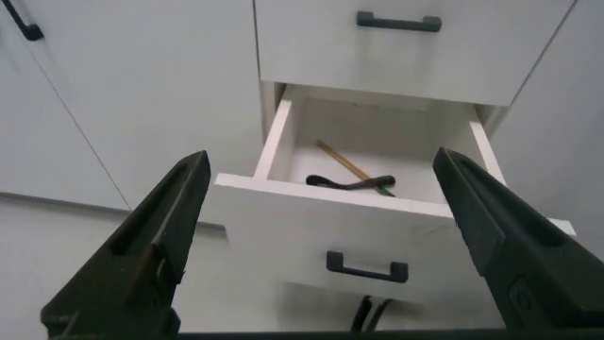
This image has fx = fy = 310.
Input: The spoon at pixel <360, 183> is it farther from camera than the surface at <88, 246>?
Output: no
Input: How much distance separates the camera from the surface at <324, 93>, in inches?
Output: around 27.2 in
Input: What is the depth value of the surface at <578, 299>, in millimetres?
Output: around 65 mm
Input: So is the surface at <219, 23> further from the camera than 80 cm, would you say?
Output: no
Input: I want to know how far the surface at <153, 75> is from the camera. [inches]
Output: around 18.5 in
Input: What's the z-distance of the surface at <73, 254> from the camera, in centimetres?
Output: around 76.0 cm
